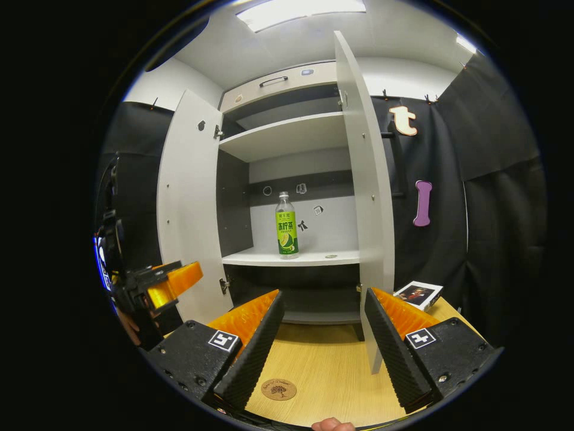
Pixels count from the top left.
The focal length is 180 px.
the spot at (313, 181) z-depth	714 millimetres
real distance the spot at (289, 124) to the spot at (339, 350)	754 millimetres
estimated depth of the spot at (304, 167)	723 millimetres
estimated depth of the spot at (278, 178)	765 millimetres
